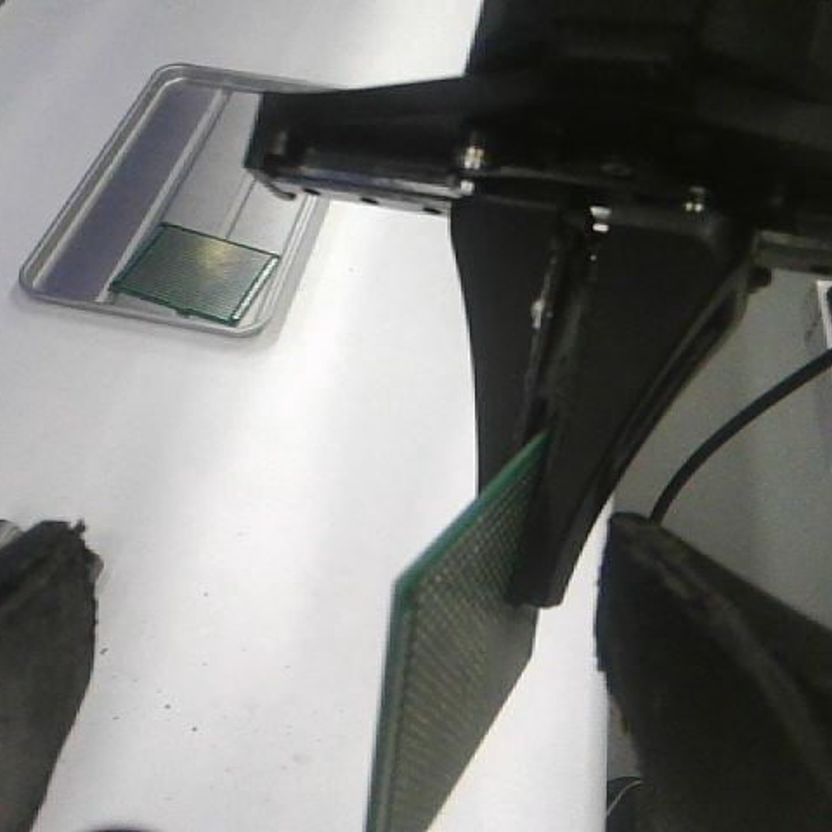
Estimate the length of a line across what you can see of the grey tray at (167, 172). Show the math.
Actual size ≈ 15.1 cm
Edges: (85, 176), (320, 219)
Size in the image = √((320 - 85)² + (219 - 176)²) = 239 px
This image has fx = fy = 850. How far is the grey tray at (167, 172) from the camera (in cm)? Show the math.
Depth = focal length · actual size / size in the image = 850 · 15.1 / 239 = 53.7 cm
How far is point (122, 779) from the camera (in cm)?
32.1
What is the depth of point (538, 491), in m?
0.150
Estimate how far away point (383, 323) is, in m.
0.465
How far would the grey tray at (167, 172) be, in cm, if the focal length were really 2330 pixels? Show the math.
Depth = focal length · actual size / size in the image = 2330 · 15.1 / 239 = 147.2 cm
